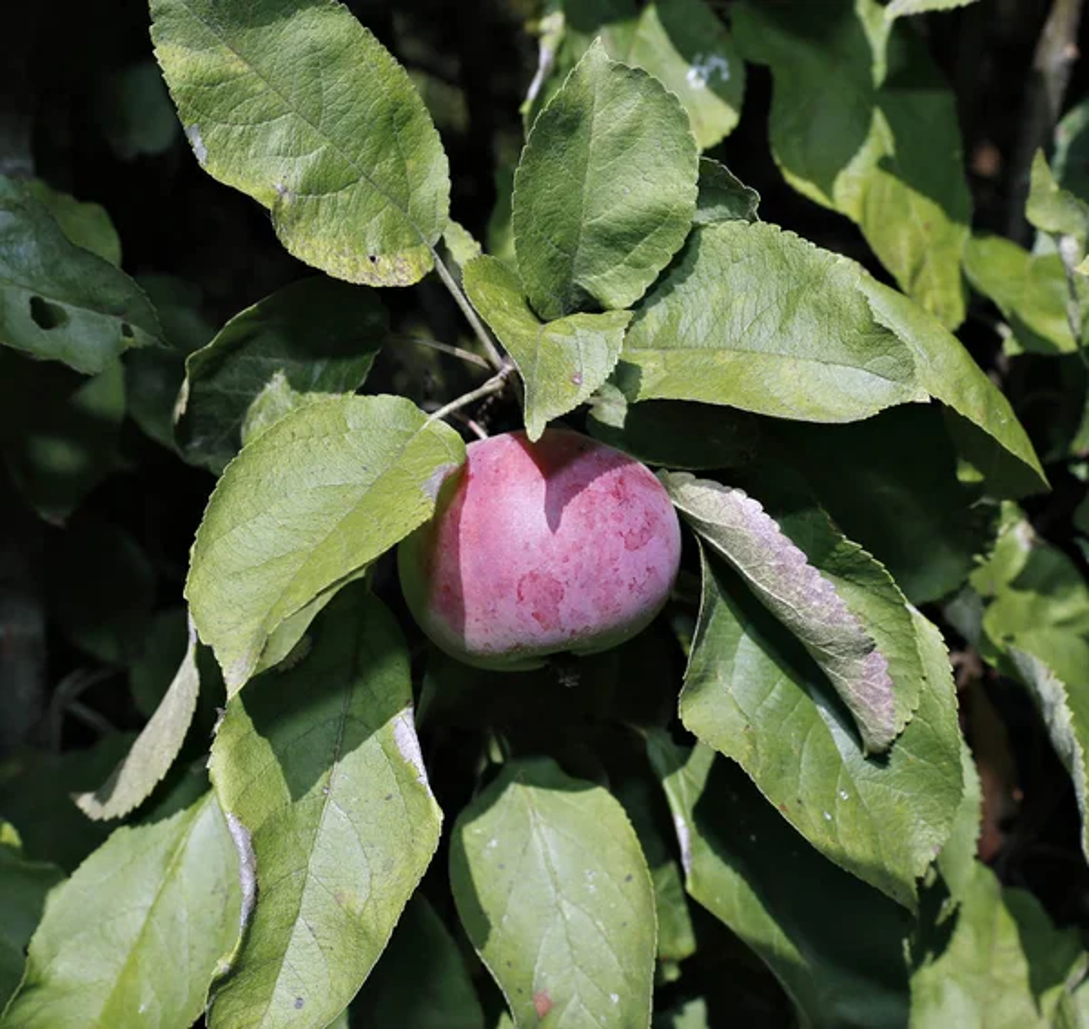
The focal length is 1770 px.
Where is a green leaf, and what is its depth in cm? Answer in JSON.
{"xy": [823, 743], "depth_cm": 44.7}
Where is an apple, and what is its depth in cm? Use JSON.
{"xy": [539, 552], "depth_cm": 41.1}
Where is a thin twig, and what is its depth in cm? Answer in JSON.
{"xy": [469, 313], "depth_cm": 45.0}
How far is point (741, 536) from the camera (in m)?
0.426
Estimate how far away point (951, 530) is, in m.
0.492
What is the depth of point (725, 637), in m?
0.450
